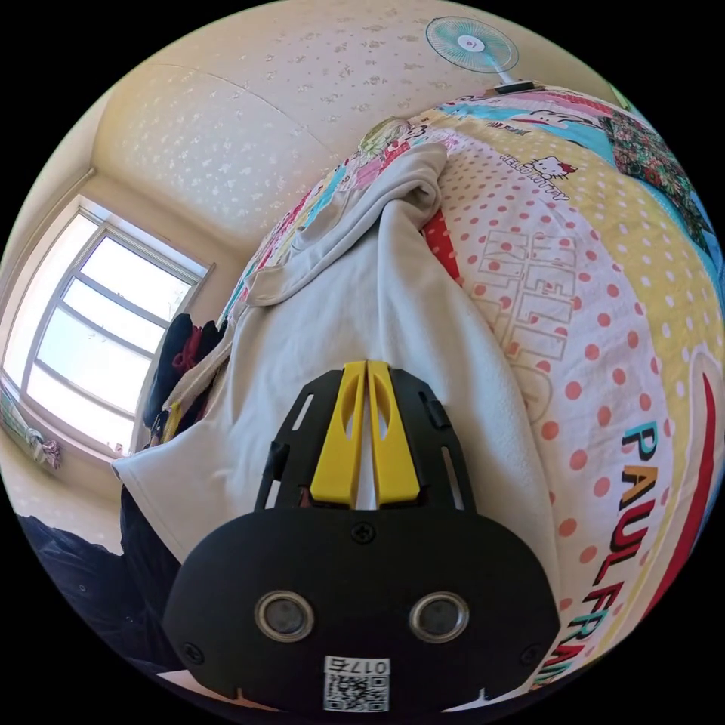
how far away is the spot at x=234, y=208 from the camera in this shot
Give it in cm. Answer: 109.7
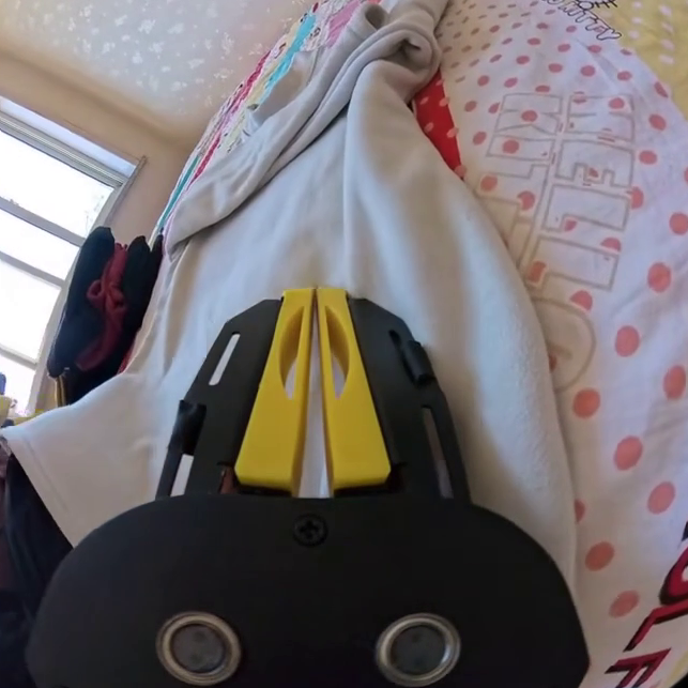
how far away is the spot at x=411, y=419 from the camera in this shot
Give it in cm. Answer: 7.5
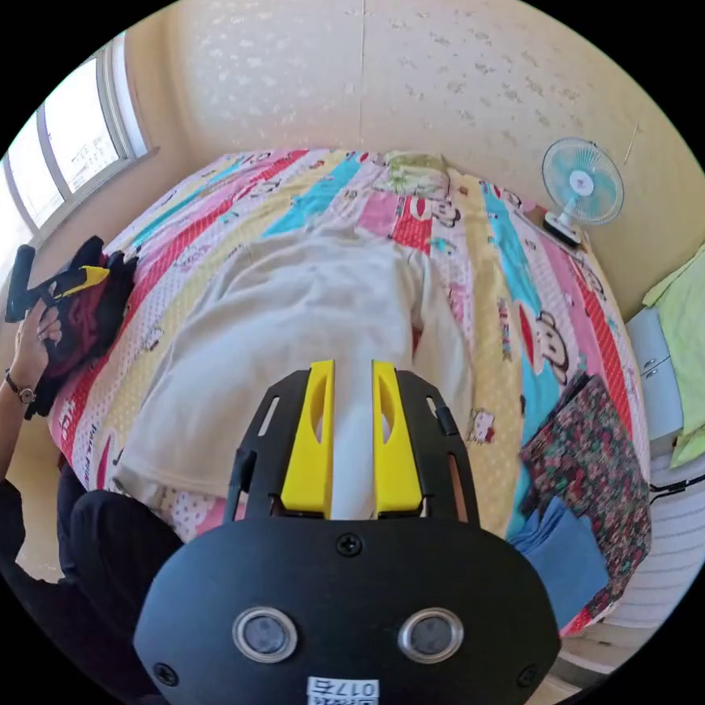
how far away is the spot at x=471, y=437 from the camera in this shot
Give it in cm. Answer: 28.9
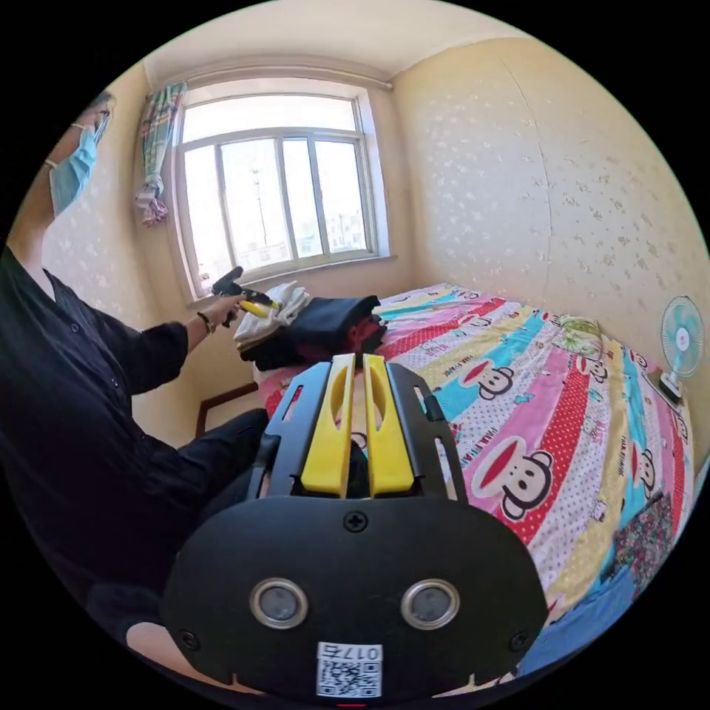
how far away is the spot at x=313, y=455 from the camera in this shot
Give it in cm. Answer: 6.8
